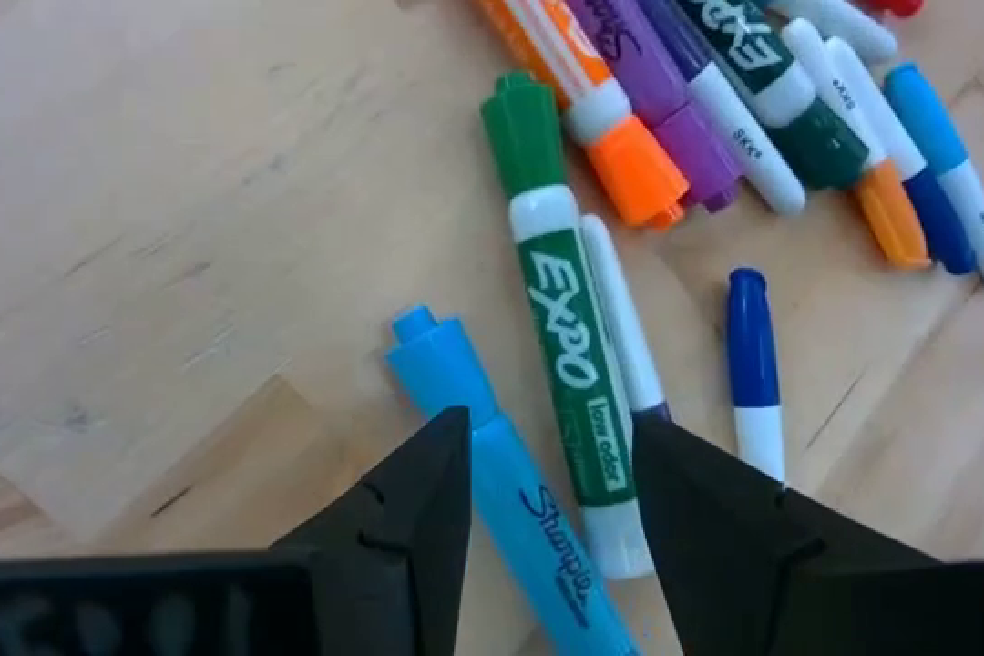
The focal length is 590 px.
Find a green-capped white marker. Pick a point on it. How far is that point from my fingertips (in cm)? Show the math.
Where the fingertips would meet: at (561, 436), depth ≈ 11.0 cm
Green-capped white marker: at (520, 115), depth ≈ 13.5 cm
Forward = object depth - fingertip depth = 13.5 - 11.0 = 2.5 cm
Right of the fingertips ≈ -0.7 cm
Down from the fingertips ≈ -6.9 cm
Total distance = √(forward² + right² + down²) = √(2.5² + (-0.7)² + (-6.9)²) = 7.4 cm
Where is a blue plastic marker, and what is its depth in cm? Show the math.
Pixel: (749, 321)
Edges: (729, 378), (776, 373)
Apparent size = √((776 - 729)² + (378 - 373)²) = 47 px
Real size ≈ 1.2 cm
Depth = focal length × real size / apparent size = 590 × 1.2 / 47 = 15.1 cm
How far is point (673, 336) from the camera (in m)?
0.162
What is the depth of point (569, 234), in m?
0.135
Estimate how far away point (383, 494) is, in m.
0.072
